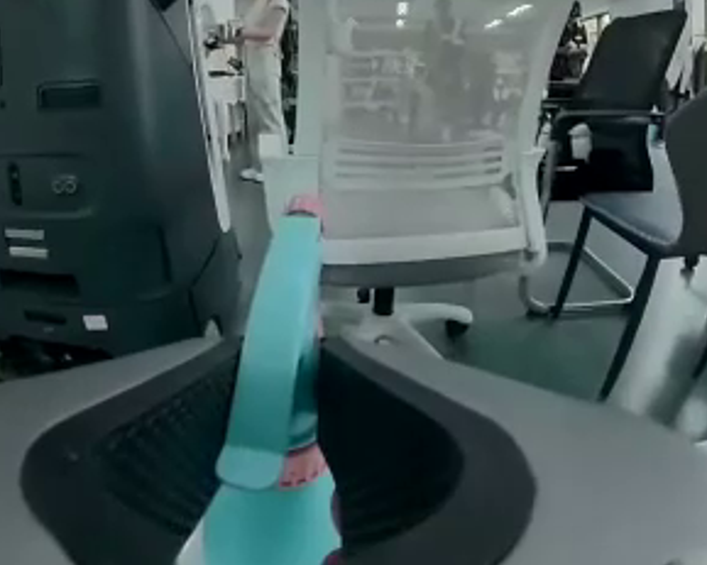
Tell me the distance from the viewpoint to the spot at [417, 167]. (in mm) Digits only. 605
Please estimate how far the spot at [128, 196] lies from the spot at [346, 116]. (in mm) Digits only. 404
Is the gap between the camera and the spot at [478, 201] smaller than 400 mm? no
How far is the spot at [133, 103] from the spot at [35, 240] (mm)? Digits only. 329
